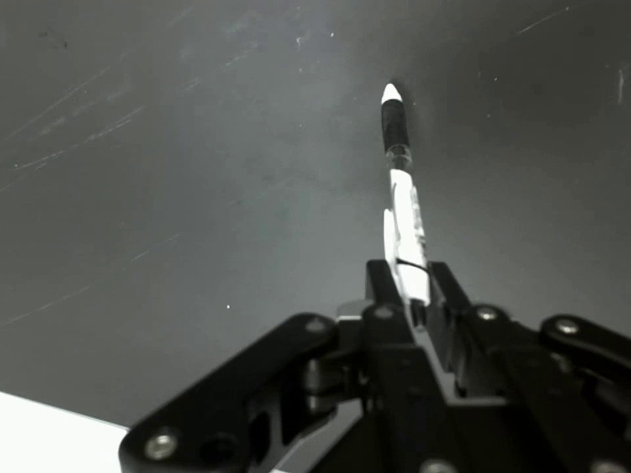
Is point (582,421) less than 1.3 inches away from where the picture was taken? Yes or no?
no

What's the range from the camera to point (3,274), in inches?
Its depth is about 13.9 inches.

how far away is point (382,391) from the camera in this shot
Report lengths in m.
0.090 meters, roughly.

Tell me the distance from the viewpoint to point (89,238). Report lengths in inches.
Point (89,238) sits about 13.0 inches away.

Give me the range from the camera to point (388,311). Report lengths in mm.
Around 128 millimeters.

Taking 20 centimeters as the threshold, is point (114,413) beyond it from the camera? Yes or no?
yes

